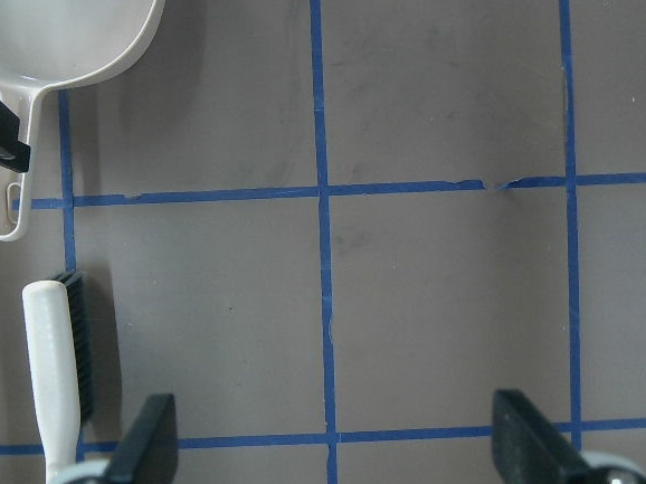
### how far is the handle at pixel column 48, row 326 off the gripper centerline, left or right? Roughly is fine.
9 inches left

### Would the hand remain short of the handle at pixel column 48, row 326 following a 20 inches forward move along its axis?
nope

